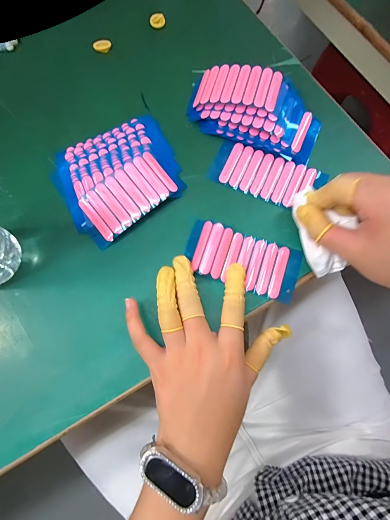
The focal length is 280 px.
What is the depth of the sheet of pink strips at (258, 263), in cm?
27.4
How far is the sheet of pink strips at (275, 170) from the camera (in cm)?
29.8
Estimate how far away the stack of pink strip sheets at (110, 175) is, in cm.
29.6
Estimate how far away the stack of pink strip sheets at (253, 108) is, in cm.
30.2
